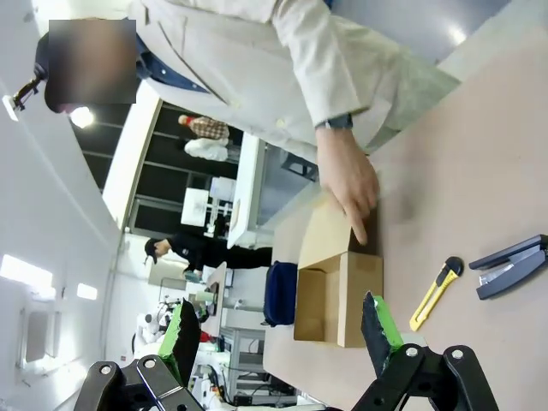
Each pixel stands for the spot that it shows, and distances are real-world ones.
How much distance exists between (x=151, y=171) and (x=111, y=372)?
7018 mm

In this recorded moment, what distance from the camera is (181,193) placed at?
21.478 feet

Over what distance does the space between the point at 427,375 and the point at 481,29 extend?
172.9 cm

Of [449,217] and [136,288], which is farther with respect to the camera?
[136,288]

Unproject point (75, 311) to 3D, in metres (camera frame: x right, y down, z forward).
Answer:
(-2.595, 1.287, 3.364)

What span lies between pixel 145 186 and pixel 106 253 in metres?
1.959

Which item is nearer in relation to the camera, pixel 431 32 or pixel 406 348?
pixel 406 348

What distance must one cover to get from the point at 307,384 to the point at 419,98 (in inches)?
31.94

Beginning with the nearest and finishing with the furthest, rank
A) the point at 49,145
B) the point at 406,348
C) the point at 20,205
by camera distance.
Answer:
the point at 406,348 < the point at 20,205 < the point at 49,145

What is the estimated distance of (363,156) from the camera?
1.596 feet

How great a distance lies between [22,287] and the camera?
196.1cm

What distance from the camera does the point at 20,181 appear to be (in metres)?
1.841

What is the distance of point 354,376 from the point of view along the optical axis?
593 mm

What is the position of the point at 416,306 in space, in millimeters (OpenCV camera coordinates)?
(245, 162, 482)

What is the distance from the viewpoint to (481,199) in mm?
387

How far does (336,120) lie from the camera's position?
18.55 inches

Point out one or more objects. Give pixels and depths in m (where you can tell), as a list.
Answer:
- box [338, 295]
- knife [436, 294]: 0.436 m

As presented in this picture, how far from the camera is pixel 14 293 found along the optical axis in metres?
1.824
